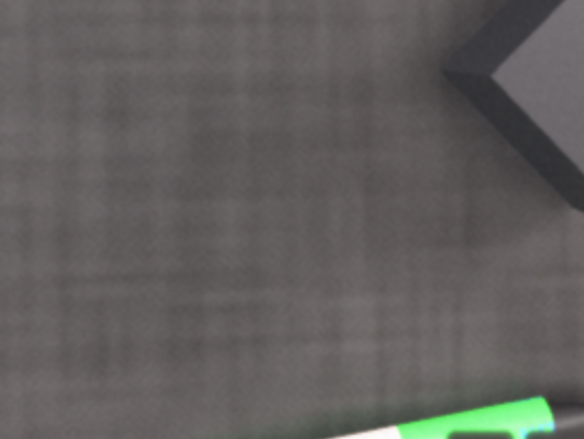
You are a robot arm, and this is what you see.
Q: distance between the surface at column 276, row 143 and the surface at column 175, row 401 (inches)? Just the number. 2.0
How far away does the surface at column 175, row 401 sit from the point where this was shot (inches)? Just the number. 8.8
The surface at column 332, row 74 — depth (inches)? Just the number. 8.5
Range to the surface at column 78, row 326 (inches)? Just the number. 8.6
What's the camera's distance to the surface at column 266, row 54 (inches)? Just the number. 8.5
